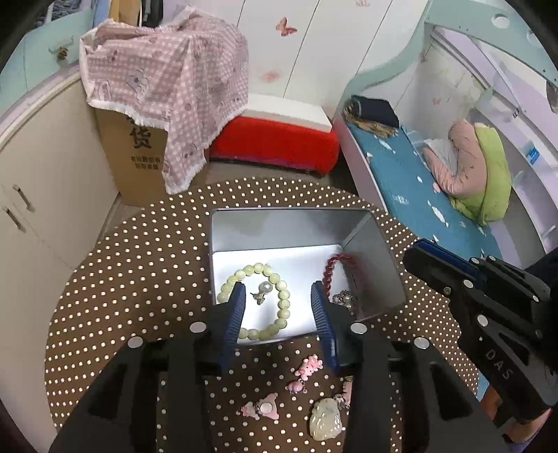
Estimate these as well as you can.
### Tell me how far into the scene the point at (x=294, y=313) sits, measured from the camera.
189 millimeters

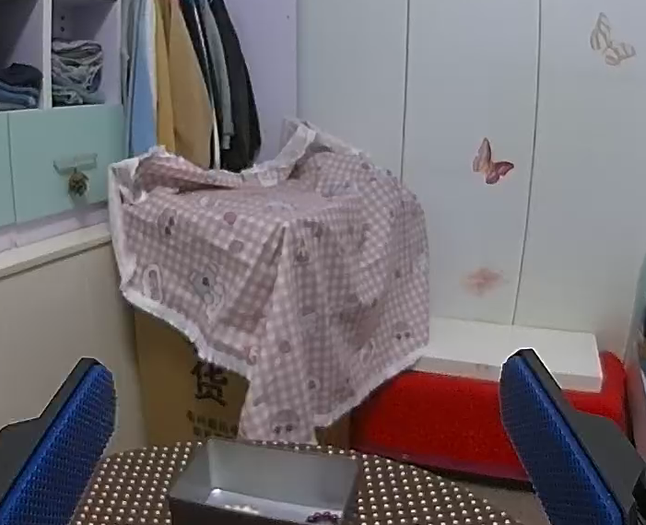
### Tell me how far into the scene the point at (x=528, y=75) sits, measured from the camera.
1525 millimeters

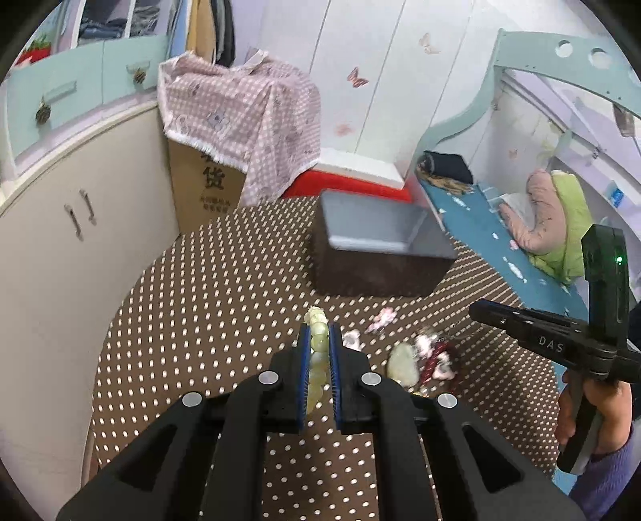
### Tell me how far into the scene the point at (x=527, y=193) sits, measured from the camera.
1127 millimeters

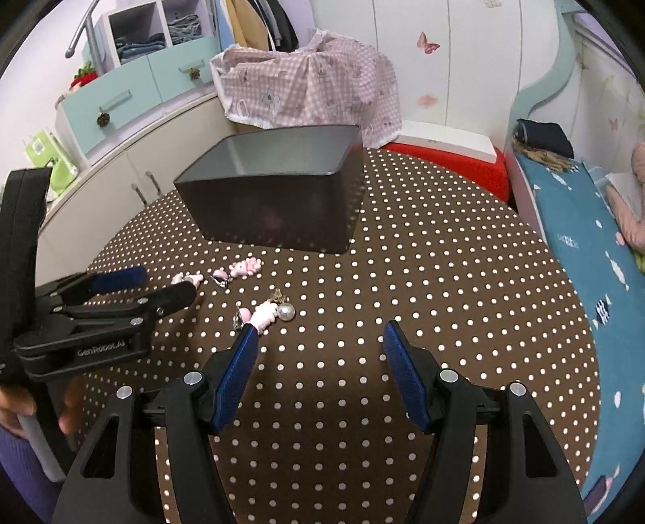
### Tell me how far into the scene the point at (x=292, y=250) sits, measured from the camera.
199 millimeters

